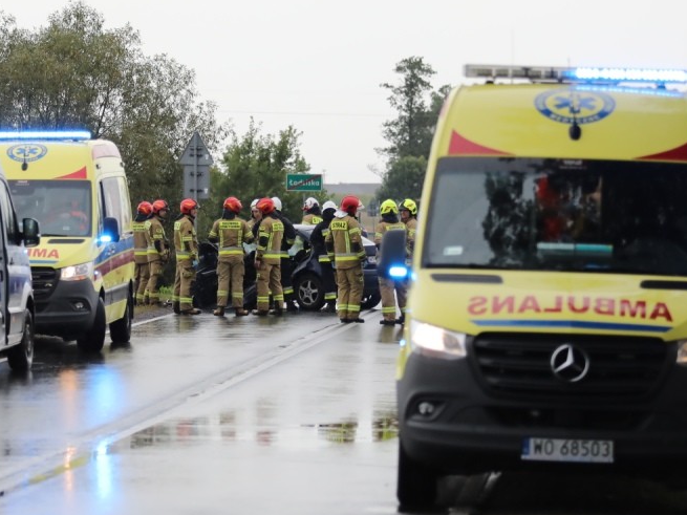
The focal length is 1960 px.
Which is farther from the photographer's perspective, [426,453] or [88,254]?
[88,254]

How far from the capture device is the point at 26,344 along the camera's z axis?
21636 millimetres

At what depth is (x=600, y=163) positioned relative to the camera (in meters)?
11.6

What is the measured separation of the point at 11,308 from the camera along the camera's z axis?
68.1 feet

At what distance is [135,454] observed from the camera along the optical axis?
45.0 ft

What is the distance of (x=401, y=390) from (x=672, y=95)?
8.68ft

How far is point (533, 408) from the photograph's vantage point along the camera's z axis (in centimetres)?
1068

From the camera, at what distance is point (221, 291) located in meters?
32.1

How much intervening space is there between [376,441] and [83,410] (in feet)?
10.5

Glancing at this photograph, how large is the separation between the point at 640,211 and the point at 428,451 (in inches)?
78.2

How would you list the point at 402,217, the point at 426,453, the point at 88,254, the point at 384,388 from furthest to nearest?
the point at 402,217 > the point at 88,254 > the point at 384,388 > the point at 426,453

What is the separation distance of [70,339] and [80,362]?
408 cm

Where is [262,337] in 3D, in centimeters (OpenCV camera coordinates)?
(-111, 110, 2697)

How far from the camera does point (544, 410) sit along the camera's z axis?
421 inches

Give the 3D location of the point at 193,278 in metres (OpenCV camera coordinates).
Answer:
(-2.65, 0.37, 34.57)

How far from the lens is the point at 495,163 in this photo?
11.7 metres

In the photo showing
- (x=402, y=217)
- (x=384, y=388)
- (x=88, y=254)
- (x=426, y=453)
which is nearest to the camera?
(x=426, y=453)

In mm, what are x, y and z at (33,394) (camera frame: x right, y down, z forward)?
(-2965, 1316, 18579)

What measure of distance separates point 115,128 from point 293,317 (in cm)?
4425

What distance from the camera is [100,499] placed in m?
11.4

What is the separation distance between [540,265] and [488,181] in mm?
644

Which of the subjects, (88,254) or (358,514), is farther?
(88,254)

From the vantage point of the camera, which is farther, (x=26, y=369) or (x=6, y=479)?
(x=26, y=369)
